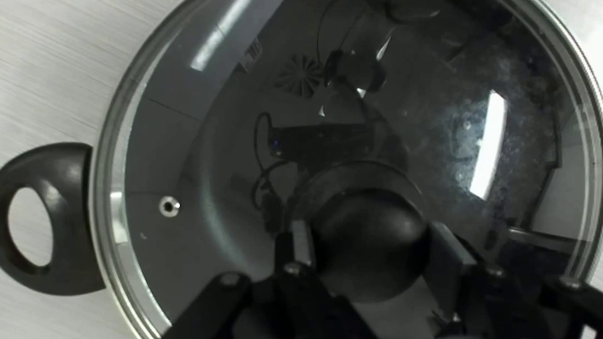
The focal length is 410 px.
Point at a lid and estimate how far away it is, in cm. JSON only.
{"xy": [290, 99], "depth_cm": 20.1}
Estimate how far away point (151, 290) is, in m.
0.220
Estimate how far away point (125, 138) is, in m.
0.204
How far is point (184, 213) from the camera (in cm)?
21.3
